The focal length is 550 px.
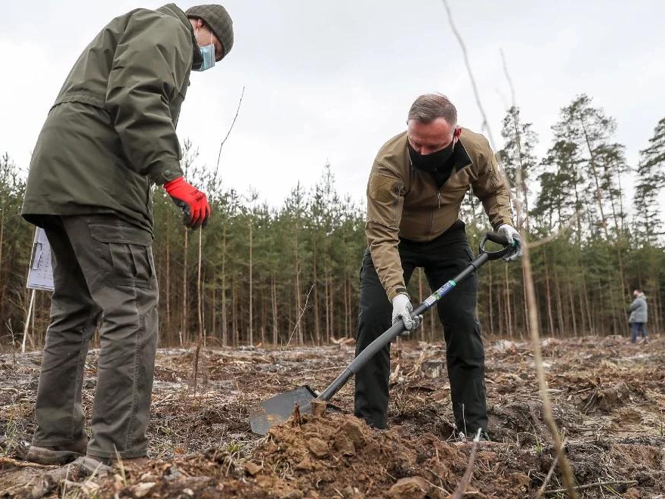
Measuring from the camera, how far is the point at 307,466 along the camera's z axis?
6.04ft

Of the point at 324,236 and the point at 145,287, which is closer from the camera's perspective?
the point at 145,287

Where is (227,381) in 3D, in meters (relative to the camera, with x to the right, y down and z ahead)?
(-1.16, 1.46, 6.03)

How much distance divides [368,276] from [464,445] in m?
1.33

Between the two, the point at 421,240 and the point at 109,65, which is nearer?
the point at 109,65

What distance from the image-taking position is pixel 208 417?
11.6ft

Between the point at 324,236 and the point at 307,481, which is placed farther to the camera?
the point at 324,236

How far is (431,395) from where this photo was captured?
16.1ft

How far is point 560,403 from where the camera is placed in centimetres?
441

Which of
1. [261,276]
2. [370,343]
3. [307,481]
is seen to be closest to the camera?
[307,481]

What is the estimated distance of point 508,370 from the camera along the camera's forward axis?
754 centimetres

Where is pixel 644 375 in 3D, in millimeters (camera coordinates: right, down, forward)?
(3682, 1488, 6768)

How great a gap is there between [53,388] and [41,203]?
0.85 metres

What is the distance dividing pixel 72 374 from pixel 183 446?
2.39ft

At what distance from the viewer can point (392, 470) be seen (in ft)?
6.54

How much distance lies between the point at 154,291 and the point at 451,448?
1381 millimetres

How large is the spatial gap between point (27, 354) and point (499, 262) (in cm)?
2481

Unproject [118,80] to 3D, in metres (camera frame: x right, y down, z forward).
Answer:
(-0.87, -0.69, 2.19)

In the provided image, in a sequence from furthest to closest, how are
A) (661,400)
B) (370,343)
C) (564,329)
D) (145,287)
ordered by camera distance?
(564,329), (661,400), (370,343), (145,287)

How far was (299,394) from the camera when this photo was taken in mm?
3065

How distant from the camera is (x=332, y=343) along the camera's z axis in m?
20.7

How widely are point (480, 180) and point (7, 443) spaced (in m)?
3.06

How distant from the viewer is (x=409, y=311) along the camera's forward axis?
3.16 meters
